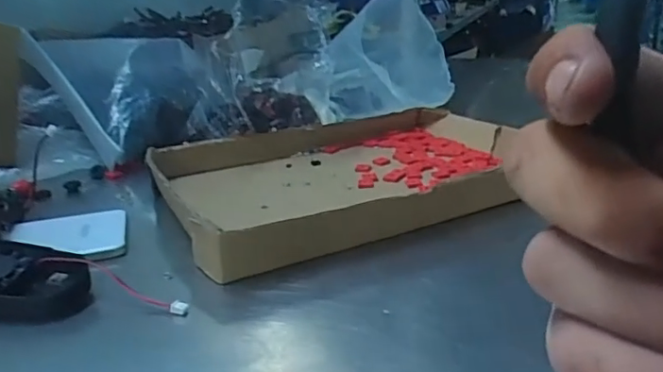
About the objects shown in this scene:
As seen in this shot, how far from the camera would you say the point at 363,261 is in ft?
1.246

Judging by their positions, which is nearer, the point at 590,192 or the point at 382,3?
the point at 590,192

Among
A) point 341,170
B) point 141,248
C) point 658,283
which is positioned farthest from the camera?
point 341,170

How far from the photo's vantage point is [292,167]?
55.8 centimetres

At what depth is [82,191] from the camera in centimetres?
56.5

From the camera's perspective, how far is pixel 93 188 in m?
0.564

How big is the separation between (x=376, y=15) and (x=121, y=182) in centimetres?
38.3

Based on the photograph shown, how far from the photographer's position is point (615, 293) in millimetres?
120

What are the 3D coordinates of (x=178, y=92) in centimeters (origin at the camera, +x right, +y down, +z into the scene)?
(-17.4, -10.7, 64.5)

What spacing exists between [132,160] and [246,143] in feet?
0.400

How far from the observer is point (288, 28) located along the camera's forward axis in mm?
1013

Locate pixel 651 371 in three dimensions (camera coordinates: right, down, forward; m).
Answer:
(0.066, 0.038, 0.117)

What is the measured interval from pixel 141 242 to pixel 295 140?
0.222 meters

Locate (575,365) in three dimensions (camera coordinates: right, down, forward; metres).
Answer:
(0.055, 0.041, 0.129)

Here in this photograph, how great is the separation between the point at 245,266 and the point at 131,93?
337mm

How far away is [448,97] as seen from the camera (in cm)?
73.2

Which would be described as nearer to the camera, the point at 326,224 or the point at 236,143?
the point at 326,224

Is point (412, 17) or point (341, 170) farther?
point (412, 17)

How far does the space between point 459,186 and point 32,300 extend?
0.288 m

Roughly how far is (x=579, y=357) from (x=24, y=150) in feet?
2.344

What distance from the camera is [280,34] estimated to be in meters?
1.016

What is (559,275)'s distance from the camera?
12.9cm

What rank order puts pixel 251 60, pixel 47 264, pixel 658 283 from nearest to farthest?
pixel 658 283, pixel 47 264, pixel 251 60
